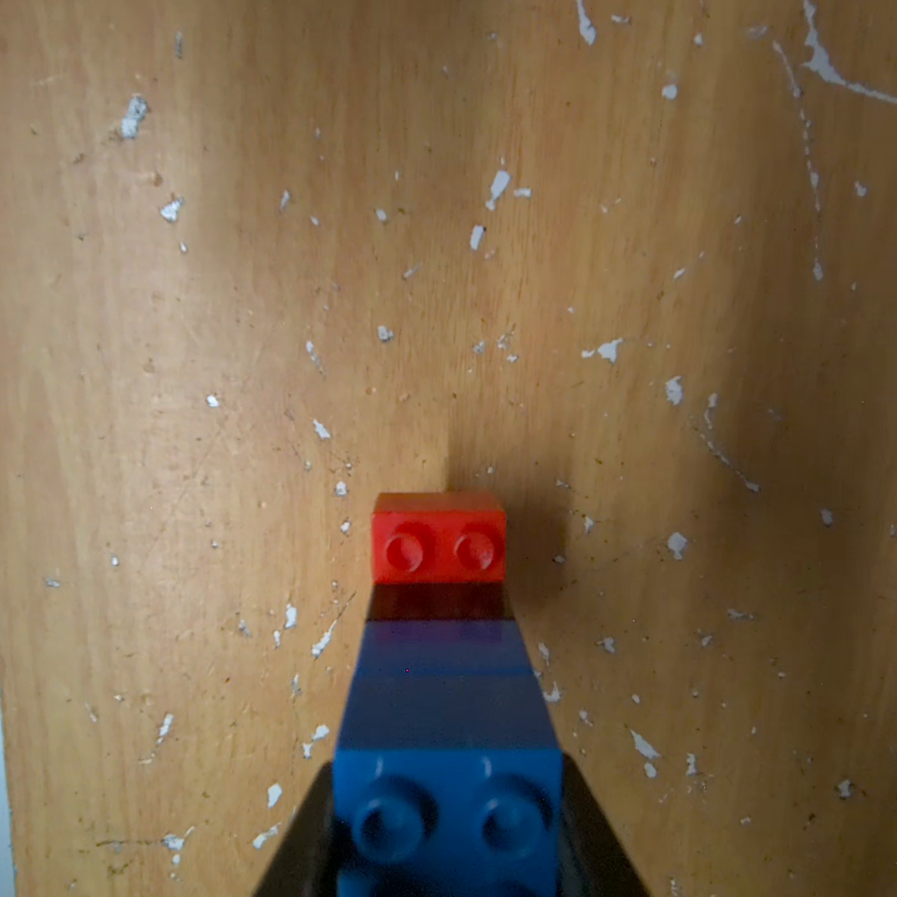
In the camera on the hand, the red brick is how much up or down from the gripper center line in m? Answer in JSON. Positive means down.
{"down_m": -0.022}
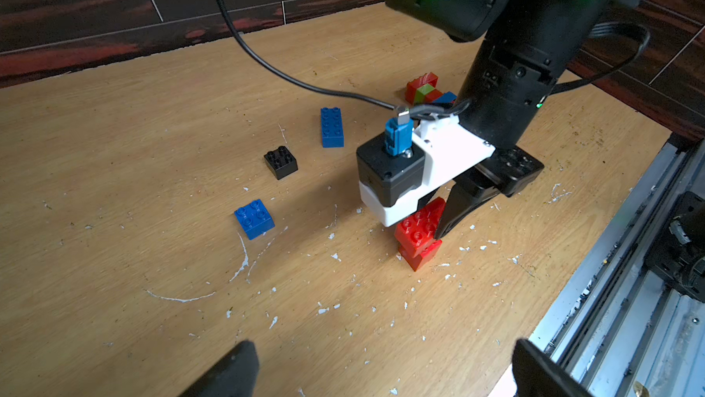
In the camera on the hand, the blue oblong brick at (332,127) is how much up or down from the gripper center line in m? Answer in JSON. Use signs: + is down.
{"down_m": -0.004}
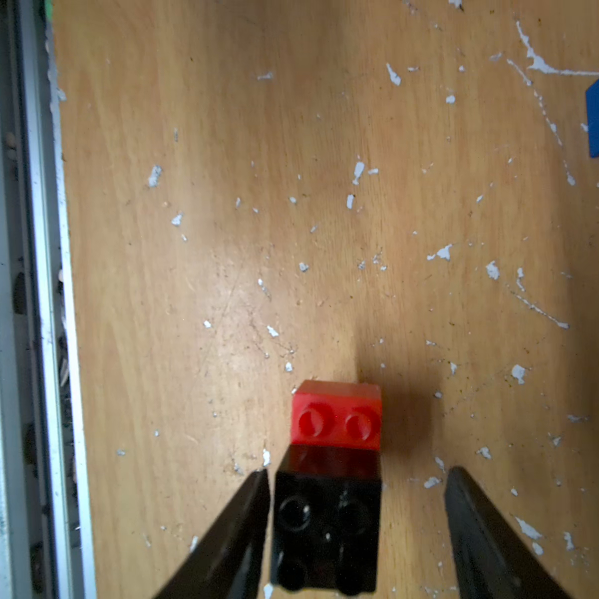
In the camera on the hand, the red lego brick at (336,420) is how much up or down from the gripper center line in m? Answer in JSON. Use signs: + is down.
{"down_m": -0.005}
